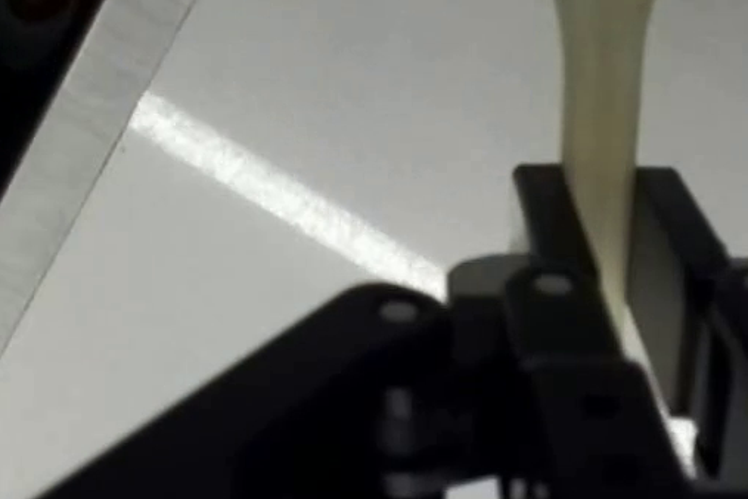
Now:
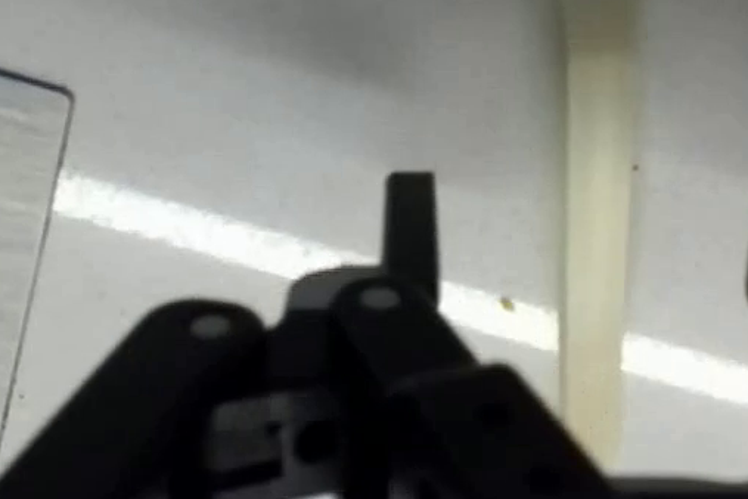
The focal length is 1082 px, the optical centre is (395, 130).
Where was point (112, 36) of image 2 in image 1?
out of view
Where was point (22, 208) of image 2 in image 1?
out of view
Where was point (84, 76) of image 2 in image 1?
out of view
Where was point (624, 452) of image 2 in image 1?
hidden
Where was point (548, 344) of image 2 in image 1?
hidden
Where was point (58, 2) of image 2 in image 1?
out of view
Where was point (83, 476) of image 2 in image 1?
on the gripper
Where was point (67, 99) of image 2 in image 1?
out of view
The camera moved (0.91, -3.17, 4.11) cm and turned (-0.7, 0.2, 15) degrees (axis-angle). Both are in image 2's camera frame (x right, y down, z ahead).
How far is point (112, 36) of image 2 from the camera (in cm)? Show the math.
Match in image 1: out of view, so can't triangulate
Depth ≈ 17.6 cm
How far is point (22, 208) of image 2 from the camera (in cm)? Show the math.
Match in image 1: out of view, so can't triangulate
Depth ≈ 18.5 cm
